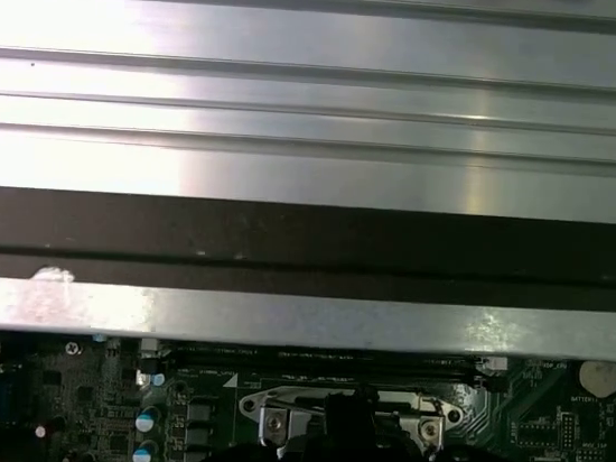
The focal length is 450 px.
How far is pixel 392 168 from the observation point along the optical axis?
23.9cm

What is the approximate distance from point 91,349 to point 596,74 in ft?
0.983

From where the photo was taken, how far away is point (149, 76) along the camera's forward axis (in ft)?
0.789

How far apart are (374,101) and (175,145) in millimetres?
110

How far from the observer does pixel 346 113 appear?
0.793ft

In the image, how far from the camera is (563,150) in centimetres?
24.1

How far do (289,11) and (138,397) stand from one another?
0.696ft

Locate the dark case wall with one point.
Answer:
(322, 246)

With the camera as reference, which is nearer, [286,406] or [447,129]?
[286,406]

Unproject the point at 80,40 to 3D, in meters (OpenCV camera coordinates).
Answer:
(-0.121, -0.101, 0.239)

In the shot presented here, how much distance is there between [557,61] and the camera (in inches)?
9.55

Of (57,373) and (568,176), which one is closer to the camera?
(57,373)

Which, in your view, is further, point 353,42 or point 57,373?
point 353,42

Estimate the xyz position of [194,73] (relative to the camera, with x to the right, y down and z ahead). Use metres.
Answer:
(-0.061, -0.085, 0.241)

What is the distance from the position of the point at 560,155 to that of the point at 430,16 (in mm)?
105

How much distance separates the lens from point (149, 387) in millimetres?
205

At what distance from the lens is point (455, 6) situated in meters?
0.242

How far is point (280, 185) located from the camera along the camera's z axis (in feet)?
0.780

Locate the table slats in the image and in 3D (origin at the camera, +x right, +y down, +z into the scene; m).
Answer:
[322,76], at (0.008, -0.084, 0.242)
